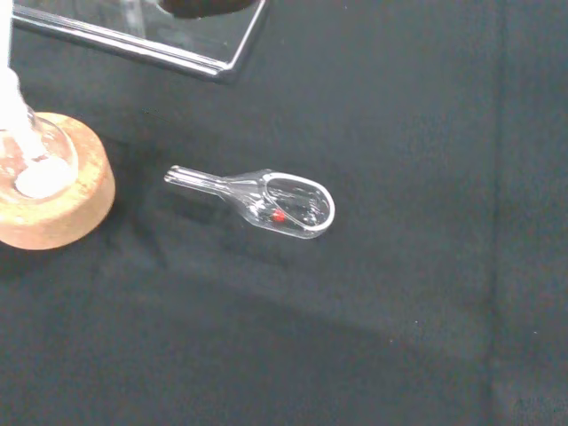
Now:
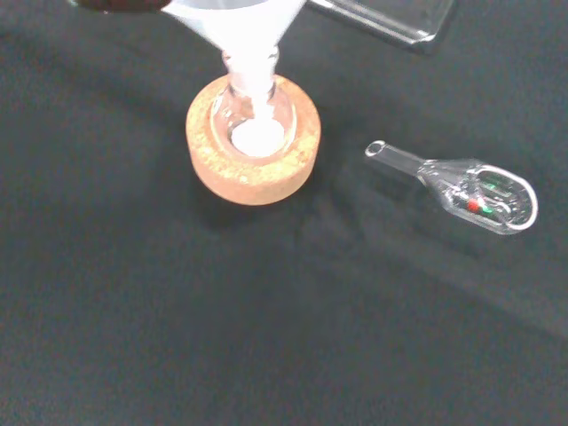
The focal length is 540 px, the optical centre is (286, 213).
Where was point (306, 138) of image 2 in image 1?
[89, 171]
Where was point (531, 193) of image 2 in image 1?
[326, 194]
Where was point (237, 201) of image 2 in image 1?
[28, 248]
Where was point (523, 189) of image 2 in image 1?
[318, 191]
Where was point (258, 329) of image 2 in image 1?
[50, 377]
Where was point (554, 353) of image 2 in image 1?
[367, 348]
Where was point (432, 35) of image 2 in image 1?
[231, 64]
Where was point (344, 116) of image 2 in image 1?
[146, 149]
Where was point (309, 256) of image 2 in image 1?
[108, 292]
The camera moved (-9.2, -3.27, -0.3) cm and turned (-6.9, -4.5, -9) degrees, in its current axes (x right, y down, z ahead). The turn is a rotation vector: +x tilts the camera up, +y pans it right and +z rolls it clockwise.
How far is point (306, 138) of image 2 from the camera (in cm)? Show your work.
Match in image 1: (89, 171)
Lens distortion: small
Without the rotation = (89, 171) rotated by (6.9, 4.5, 9) degrees = (146, 80)
Parallax in x = 146 - 306 = -160 px
Pixels from centre = 146 - 286 = -140 px
Depth = (focal length * move right - pixels from centre * move ahead) / parallax = (540 * (-9.2) - (-140) * (-0.3)) / (-160) = (-4968 - 42) / (-160) = -5010 / (-160) = 31.3 cm
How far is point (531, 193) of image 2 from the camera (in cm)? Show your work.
Match in image 1: (326, 194)
Lens distortion: small
Without the rotation = (326, 194) rotated by (6.9, 4.5, 9) degrees = (377, 138)
Parallax in x = 377 - 531 = -154 px
Pixels from centre = 377 - 286 = 91 px
Depth = (focal length * move right - pixels from centre * move ahead) / parallax = (540 * (-9.2) - 91 * (-0.3)) / (-154) = (-4968 - (-27.3)) / (-154) = -4940.7 / (-154) = 32.1 cm
